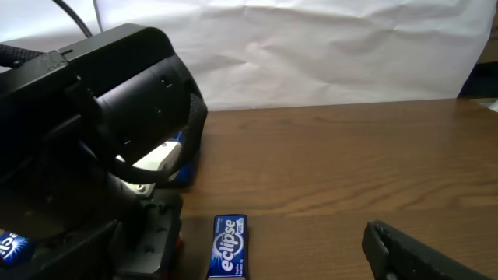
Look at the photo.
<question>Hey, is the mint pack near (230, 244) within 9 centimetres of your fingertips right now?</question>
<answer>no</answer>
